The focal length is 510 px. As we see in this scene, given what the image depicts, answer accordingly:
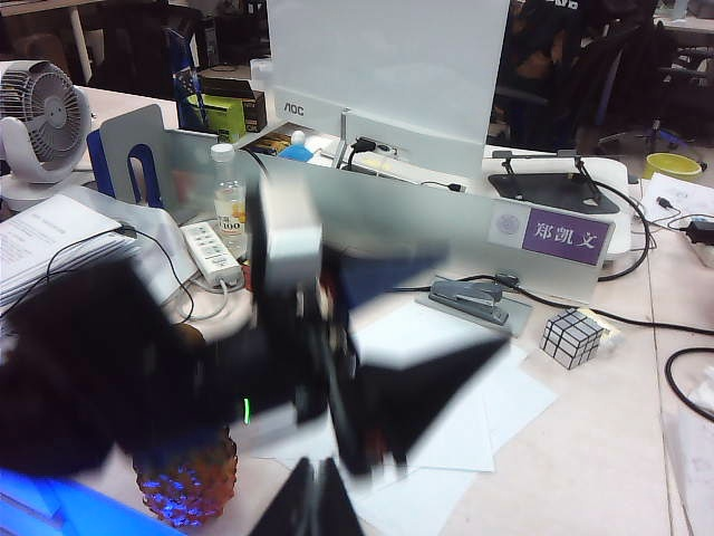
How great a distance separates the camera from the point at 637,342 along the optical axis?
32.07 inches

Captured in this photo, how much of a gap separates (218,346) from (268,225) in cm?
9.7

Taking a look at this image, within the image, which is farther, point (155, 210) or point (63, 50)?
point (63, 50)

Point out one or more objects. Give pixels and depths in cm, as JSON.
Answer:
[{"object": "pineapple", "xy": [185, 480], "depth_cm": 50.2}]

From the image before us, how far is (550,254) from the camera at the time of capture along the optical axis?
861 mm

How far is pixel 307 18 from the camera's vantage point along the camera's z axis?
3.416ft

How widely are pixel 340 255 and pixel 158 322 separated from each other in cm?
10.9

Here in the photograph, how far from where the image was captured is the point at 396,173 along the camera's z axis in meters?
1.052

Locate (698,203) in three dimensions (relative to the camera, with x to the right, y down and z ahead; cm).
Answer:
(79.2, -14.7, 120.3)

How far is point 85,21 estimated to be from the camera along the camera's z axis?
383.5cm

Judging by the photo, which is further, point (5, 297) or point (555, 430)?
point (5, 297)

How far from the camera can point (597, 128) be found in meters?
3.498

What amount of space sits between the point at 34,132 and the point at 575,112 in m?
1.526

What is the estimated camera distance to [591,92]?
160.0cm

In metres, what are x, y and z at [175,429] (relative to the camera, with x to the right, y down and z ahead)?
(-0.095, 0.083, 0.259)

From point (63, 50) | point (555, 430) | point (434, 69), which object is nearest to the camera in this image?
point (555, 430)

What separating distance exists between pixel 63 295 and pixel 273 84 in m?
1.046

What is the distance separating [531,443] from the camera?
652 millimetres
